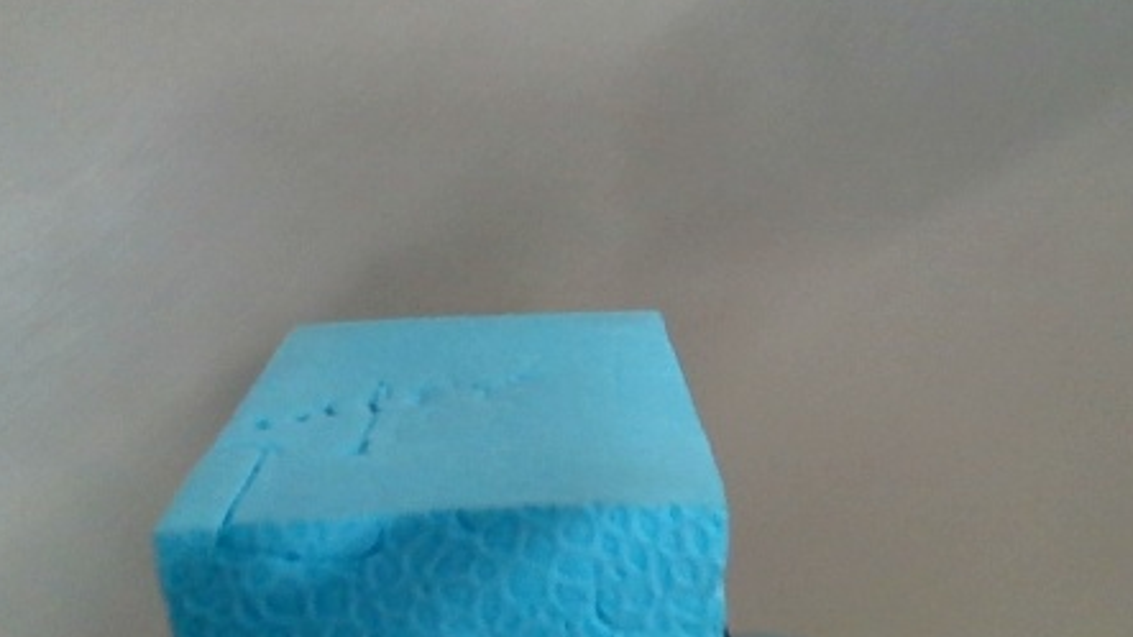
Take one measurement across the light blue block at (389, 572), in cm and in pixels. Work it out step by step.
True size ≈ 5.8 cm
Edges: (163, 579), (722, 563)
Apparent size = sqrt((722 - 163)^2 + (579 - 563)^2) = 559 px
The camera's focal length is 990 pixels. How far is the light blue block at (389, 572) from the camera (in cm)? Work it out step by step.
Depth = focal length * true size / apparent size = 990 * 5.8 / 559 = 10.3 cm
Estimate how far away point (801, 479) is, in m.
0.296
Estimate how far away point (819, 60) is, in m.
0.264
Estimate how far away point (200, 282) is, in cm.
27.8
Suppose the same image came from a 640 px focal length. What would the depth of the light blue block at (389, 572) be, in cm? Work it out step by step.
Depth = focal length * true size / apparent size = 640 * 5.8 / 559 = 6.6 cm
